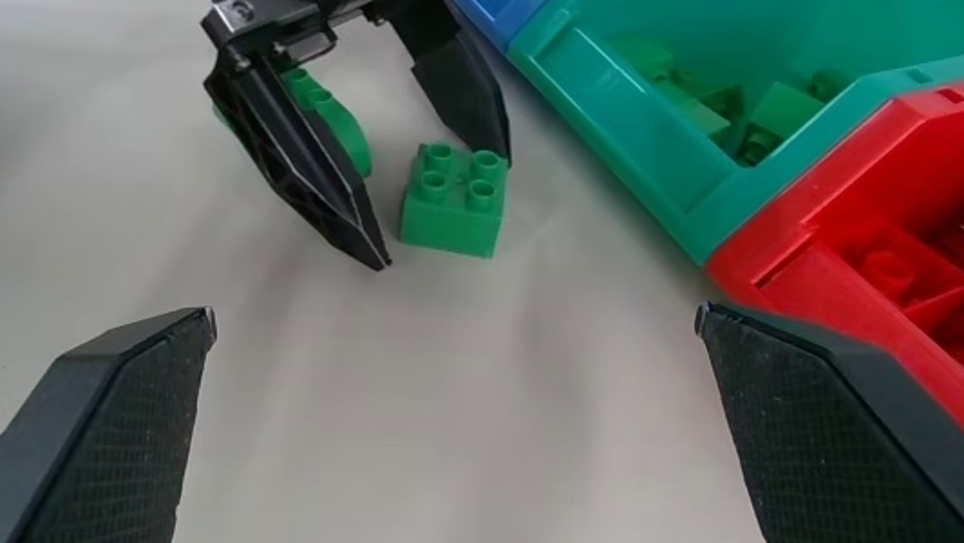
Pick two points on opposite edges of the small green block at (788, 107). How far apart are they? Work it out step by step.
Physical size ≈ 1.7 cm
Edges: (775, 135), (797, 91)
Size in the image = √((797 - 775)² + (135 - 91)²) = 49 px
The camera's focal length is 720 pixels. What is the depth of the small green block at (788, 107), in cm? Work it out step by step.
Depth = focal length · physical size / size in the image = 720 · 1.7 / 49 = 25.0 cm
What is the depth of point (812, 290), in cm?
19.8
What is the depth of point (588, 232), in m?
0.25
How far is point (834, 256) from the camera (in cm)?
19.8
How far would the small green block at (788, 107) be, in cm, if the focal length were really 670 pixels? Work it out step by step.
Depth = focal length · physical size / size in the image = 670 · 1.7 / 49 = 23.2 cm
